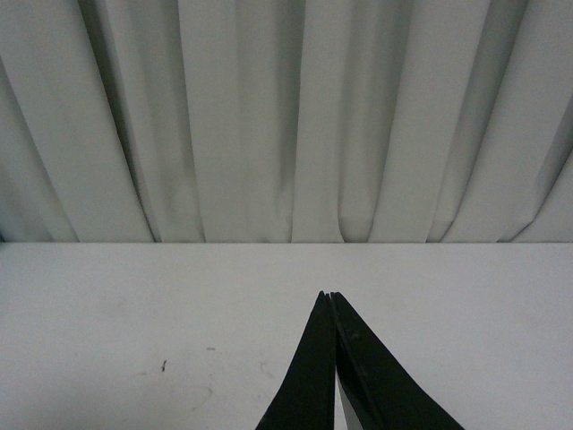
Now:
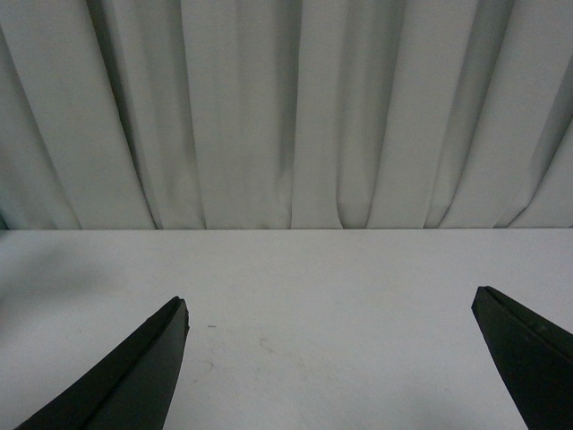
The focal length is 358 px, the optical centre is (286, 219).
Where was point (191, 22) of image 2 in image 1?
[189, 37]
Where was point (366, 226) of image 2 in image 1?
[368, 240]
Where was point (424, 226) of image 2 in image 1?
[427, 240]
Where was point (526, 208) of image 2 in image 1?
[531, 222]
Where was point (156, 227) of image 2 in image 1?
[154, 240]
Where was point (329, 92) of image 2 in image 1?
[331, 108]
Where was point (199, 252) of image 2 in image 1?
[198, 267]
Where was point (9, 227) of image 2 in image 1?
[5, 239]
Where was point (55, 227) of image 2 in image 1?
[52, 239]
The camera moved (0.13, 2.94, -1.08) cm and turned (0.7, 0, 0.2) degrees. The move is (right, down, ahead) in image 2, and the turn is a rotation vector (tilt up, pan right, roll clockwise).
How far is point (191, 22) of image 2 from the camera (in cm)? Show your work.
In image 1: (189, 37)
Lens distortion: small
With the camera's turn undone = (189, 37) rotated by (-0.7, 0, -0.2) degrees = (189, 43)
Shift in y = 43 - 22 = 21 px
Pixels from centre = 43 - 219 = -176 px
Depth = (focal length * move down - pixels from centre * move ahead) / shift = (358 * 2.94 - (-176) * (-1.08)) / 21 = (1052.52 - 190.08) / 21 = 862.44 / 21 = 41.1 cm
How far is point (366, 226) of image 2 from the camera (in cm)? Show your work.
In image 1: (368, 240)
Lens distortion: small
With the camera's turn undone = (368, 240) rotated by (-0.7, 0, -0.2) degrees = (368, 244)
Shift in y = 244 - 226 = 18 px
Pixels from centre = 244 - 219 = 25 px
Depth = (focal length * move down - pixels from centre * move ahead) / shift = (358 * 2.94 - 25 * (-1.08)) / 18 = (1052.52 - (-27)) / 18 = 1079.52 / 18 = 60.0 cm
